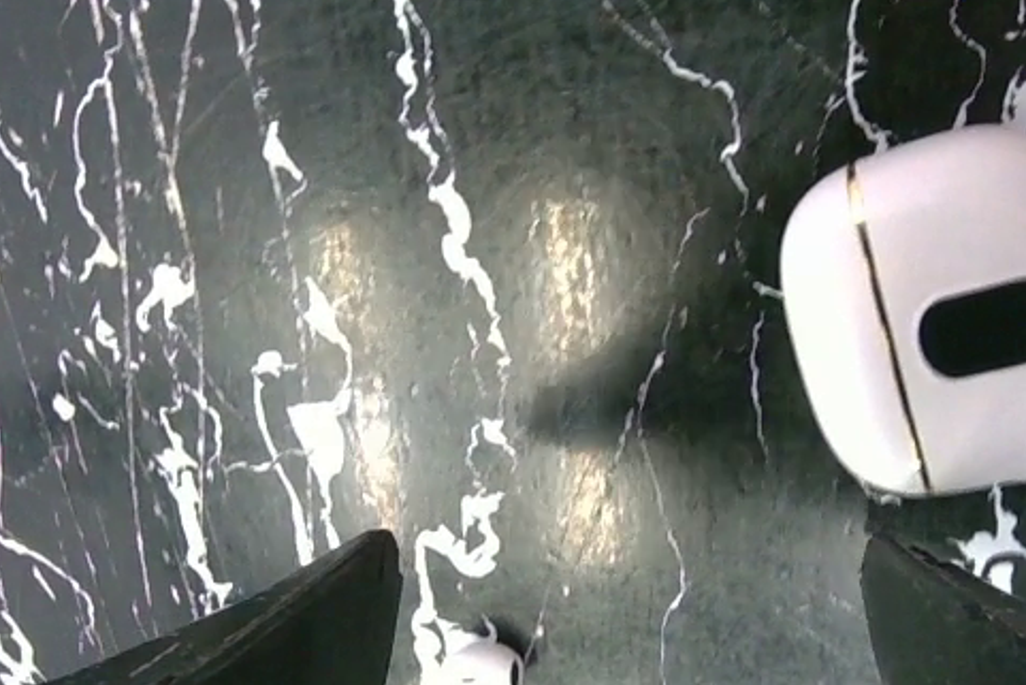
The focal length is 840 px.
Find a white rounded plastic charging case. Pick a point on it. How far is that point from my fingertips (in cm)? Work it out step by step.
Where the fingertips would meet: pixel (623, 547), depth ≈ 14.9 cm
White rounded plastic charging case: pixel (952, 312), depth ≈ 11.7 cm
Forward = object depth − fingertip depth = 11.7 − 14.9 = -3.2 cm
Right of the fingertips ≈ 4.6 cm
Down from the fingertips ≈ -3.7 cm
Distance = √(forward² + right² + down²) = √((-3.2)² + 4.6² + (-3.7)²) = 6.7 cm
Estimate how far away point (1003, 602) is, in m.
0.11
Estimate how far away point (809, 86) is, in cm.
13.3
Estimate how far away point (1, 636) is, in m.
0.26
